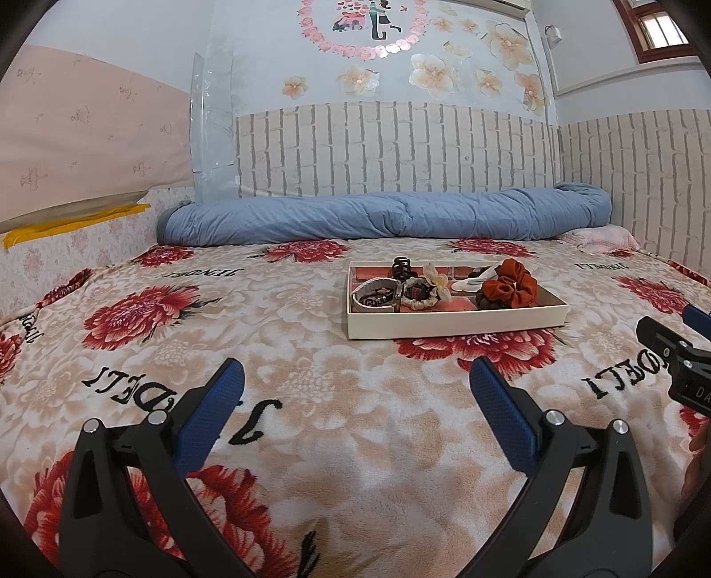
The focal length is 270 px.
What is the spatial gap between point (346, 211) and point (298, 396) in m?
0.774

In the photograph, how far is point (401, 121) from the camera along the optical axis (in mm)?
1185

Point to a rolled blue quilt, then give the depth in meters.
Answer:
(387, 218), 0.920 meters

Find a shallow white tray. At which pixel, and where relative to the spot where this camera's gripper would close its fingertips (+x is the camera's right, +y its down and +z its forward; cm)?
(453, 323), offset (12.2, 1.6, 19.3)

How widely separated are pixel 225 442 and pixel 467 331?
0.300 m

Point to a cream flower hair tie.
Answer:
[433,278]

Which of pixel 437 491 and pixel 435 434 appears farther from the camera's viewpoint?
pixel 435 434

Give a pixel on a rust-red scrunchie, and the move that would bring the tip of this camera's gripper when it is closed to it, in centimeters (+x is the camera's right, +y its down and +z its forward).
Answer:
[516,282], offset (25.2, -3.5, 24.7)

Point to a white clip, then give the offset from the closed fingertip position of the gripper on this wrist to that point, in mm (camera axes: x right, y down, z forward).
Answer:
(471, 282), offset (211, -35, 338)

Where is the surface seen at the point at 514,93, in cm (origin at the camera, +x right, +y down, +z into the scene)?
(89.9, -107.0, 107.8)

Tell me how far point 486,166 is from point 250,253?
1226 millimetres

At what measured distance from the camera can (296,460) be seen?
0.553 feet

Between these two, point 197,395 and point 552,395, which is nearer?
point 197,395

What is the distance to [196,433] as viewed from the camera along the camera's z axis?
0.063 meters

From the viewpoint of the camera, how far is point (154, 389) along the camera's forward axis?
21.9 centimetres

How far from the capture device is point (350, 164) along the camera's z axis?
4.158 feet

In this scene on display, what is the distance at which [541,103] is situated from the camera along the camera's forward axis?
1076 millimetres

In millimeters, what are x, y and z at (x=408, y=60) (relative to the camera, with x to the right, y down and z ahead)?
(275, -1157, 1060)

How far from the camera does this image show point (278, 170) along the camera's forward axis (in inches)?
50.18

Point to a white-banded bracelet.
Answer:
(371, 296)

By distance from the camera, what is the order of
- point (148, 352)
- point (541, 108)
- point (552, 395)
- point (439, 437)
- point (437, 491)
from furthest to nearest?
1. point (541, 108)
2. point (148, 352)
3. point (552, 395)
4. point (439, 437)
5. point (437, 491)

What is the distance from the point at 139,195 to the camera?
0.798 m

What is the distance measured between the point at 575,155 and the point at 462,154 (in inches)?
27.83
